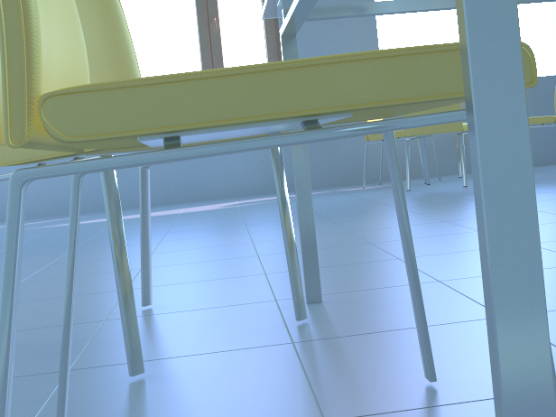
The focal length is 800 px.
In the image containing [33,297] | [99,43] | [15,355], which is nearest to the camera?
[15,355]

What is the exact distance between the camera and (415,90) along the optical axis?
0.62 meters

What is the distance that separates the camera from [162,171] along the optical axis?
608cm

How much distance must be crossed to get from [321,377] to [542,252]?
3.48 ft

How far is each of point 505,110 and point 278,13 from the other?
45.0 inches

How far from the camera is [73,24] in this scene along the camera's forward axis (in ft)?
2.91

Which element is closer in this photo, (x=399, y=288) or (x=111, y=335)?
(x=111, y=335)

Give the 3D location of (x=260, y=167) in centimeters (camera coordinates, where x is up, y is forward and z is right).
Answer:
(32, 614, -13)

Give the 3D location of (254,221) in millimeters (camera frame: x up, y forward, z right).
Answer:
(-59, 3748, -110)

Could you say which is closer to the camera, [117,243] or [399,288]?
[117,243]

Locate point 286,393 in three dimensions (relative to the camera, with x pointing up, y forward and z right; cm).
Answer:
(-24, 104, 1)

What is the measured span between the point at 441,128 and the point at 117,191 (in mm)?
3781

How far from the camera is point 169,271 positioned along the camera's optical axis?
233cm

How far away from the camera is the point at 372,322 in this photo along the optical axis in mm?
1394

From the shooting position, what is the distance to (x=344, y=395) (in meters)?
1.01

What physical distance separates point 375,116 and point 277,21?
5.44 metres

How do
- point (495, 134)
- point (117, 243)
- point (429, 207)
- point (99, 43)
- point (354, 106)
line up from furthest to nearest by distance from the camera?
point (429, 207) → point (99, 43) → point (117, 243) → point (354, 106) → point (495, 134)

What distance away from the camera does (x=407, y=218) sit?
990mm

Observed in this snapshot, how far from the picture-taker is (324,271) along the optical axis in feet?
6.65

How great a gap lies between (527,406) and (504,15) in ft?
0.73

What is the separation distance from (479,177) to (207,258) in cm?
211

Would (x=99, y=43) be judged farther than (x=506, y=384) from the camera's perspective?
Yes

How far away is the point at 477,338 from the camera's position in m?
1.21
